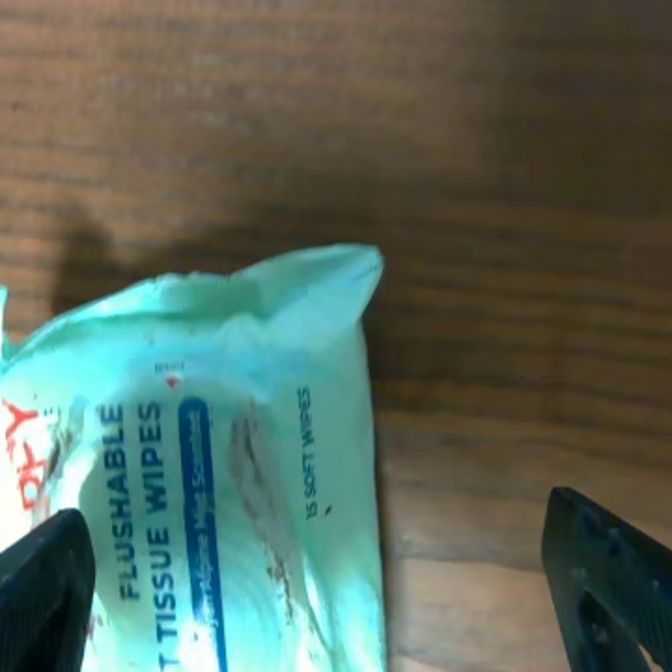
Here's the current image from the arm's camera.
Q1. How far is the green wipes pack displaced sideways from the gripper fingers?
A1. left 0.020 metres

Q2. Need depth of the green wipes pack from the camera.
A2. approx. 0.092 metres

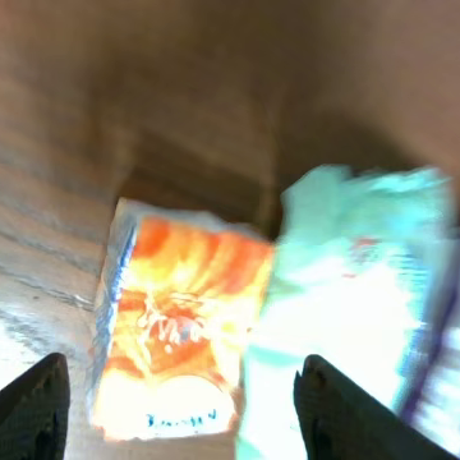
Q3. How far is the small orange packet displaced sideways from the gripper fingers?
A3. right 0.003 metres

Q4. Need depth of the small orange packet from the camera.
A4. approx. 0.125 metres

